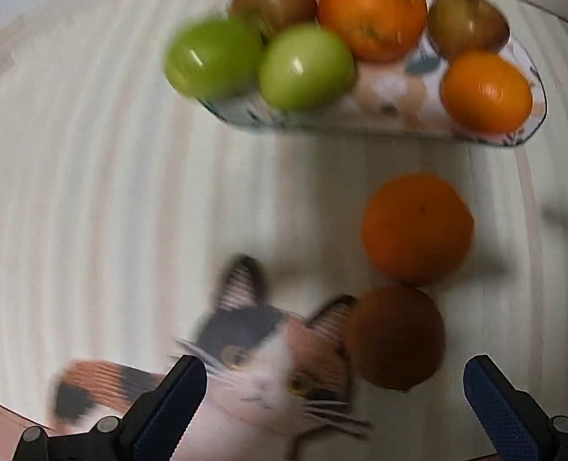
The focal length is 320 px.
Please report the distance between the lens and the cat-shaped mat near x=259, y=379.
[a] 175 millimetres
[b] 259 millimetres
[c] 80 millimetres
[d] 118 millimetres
a
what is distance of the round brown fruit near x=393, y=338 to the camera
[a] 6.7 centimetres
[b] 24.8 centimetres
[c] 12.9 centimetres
c
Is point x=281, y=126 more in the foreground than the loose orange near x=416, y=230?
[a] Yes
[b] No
b
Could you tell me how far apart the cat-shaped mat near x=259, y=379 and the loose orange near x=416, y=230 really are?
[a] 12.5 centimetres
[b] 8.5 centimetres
a
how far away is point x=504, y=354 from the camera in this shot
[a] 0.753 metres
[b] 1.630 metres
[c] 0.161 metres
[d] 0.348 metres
c
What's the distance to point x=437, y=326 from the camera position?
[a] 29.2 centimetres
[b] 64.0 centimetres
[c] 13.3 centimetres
c
